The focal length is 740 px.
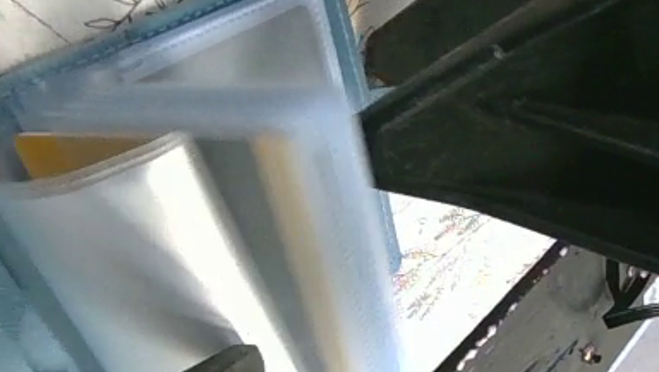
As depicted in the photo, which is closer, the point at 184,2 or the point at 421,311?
the point at 184,2

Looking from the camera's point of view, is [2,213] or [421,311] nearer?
[2,213]

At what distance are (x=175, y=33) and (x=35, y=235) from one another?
56mm

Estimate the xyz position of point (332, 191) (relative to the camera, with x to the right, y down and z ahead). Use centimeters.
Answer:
(0.1, 0.1, 13.6)

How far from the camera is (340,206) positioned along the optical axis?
0.138m

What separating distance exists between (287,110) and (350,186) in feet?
0.059

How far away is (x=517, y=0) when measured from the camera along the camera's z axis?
0.195 m

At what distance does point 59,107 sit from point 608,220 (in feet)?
0.360

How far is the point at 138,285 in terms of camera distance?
0.140 meters

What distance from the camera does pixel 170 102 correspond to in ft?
0.474

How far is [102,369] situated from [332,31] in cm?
10.2

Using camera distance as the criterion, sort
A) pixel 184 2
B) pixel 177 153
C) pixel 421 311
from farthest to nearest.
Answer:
pixel 421 311 → pixel 184 2 → pixel 177 153

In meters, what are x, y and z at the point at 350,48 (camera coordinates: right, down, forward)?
(0.007, -0.037, 0.208)

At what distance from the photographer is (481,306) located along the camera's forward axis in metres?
0.298

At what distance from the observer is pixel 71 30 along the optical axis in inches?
6.35

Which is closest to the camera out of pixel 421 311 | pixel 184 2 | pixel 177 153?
pixel 177 153

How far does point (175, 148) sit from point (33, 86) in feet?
0.138

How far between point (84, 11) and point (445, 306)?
168mm

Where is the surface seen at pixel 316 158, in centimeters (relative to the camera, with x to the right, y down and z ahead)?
(-0.2, -0.5, 13.2)

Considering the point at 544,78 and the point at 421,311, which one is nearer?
the point at 544,78

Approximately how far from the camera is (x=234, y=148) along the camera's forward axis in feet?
0.431

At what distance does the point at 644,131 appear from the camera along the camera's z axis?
139 millimetres

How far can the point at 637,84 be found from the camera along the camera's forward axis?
0.137m
